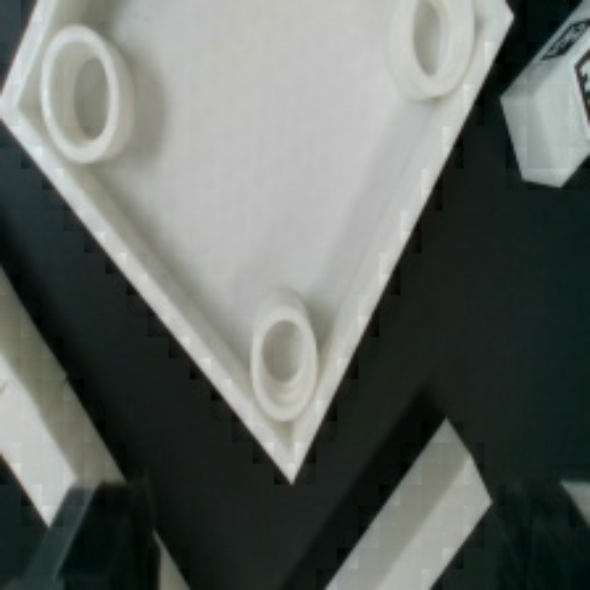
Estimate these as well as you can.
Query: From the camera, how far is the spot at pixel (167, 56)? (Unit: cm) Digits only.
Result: 20.4
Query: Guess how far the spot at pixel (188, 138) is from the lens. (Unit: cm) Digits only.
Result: 21.0
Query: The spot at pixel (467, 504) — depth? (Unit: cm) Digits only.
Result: 22.2
